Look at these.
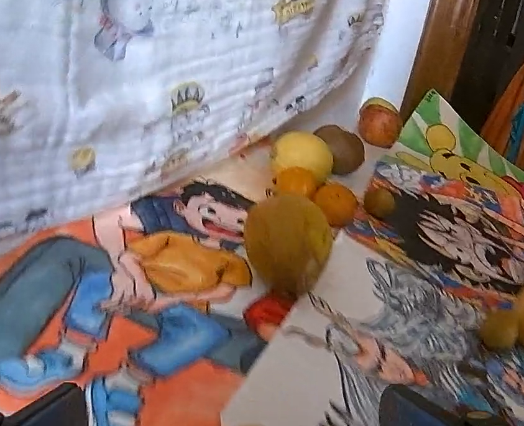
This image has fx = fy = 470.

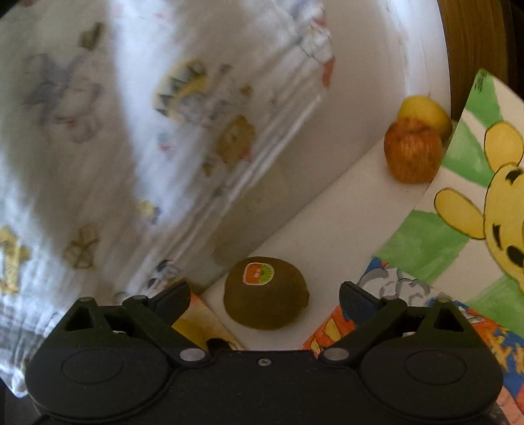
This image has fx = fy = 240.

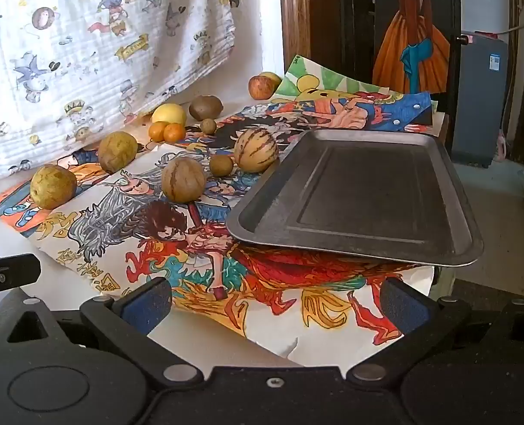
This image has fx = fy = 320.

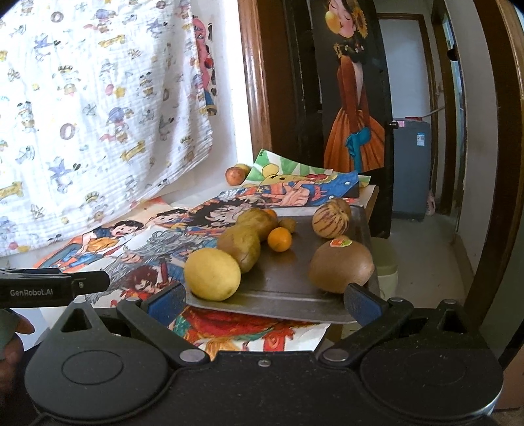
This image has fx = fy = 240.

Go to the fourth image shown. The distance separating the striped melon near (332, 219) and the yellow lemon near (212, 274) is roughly 0.180 m.
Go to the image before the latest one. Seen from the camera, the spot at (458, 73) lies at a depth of 1.273 m.
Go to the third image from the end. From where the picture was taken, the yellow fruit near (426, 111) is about 0.193 m away.
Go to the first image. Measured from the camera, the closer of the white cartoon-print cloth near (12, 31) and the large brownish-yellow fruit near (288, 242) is the white cartoon-print cloth.
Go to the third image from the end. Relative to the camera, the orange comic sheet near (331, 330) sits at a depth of 0.162 m.
